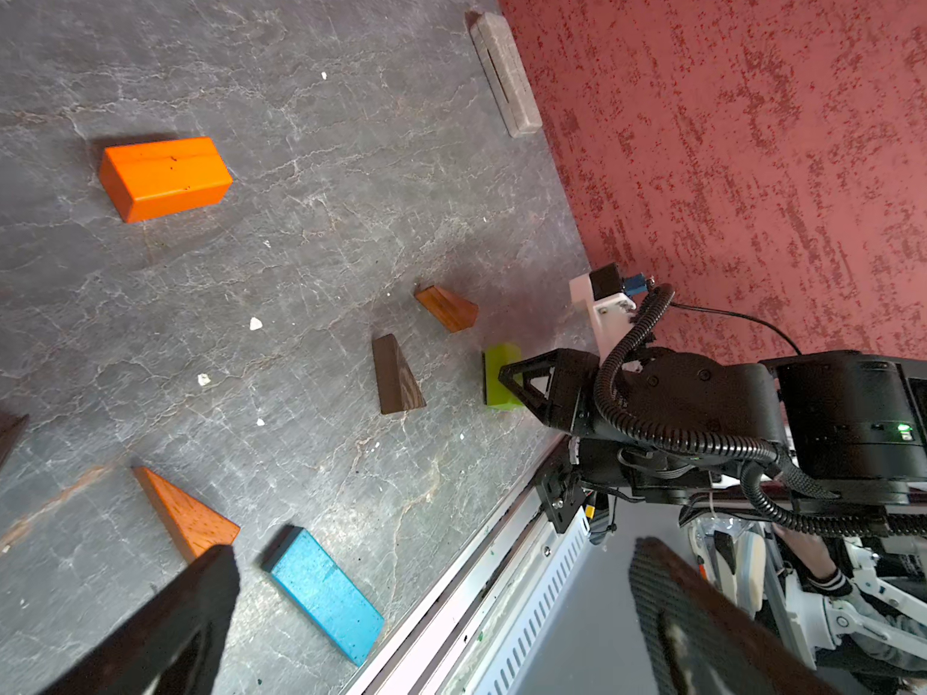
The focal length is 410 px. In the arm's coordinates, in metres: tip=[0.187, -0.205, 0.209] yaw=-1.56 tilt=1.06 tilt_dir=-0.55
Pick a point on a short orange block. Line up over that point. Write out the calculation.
Short orange block: pixel (165, 177)
Going straight down, the gripper lands at: (211, 527)
Error right in the image ≈ -0.057 m
Error up in the image ≈ 0.177 m
Image right, in the arm's axes = (cos(yaw), sin(yaw)) = (cos(-1.56), sin(-1.56)) = (0.011, -1.000)
Image up, in the arm's axes = (-sin(yaw), cos(yaw)) = (1.000, 0.011)
Move = error right × image right + error up × image up = -0.057 × (0.011, -1.000) + 0.177 × (1.000, 0.011) = (0.176, 0.059) m
New position = tip + move = (0.187, -0.205) + (0.176, 0.059) = (0.363, -0.146) m
Distance to move = √(0.176² + 0.059²) = 0.186 m
Lined up before the move (within 0.02 m)? 0.186 ≥ 0.02, so no
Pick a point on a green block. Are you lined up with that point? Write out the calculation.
Green block: pixel (501, 355)
Going straight down, the gripper lands at: (211, 527)
Error right in the image ≈ 0.265 m
Error up in the image ≈ 0.146 m
Image right, in the arm's axes = (cos(yaw), sin(yaw)) = (cos(-1.56), sin(-1.56)) = (0.011, -1.000)
Image up, in the arm's axes = (-sin(yaw), cos(yaw)) = (1.000, 0.011)
Move = error right × image right + error up × image up = 0.265 × (0.011, -1.000) + 0.146 × (1.000, 0.011) = (0.149, -0.263) m
New position = tip + move = (0.187, -0.205) + (0.149, -0.263) = (0.336, -0.468) m
Distance to move = √(0.149² + (-0.263)²) = 0.302 m
Lined up (within 0.02 m)? 0.302 ≥ 0.02, so no
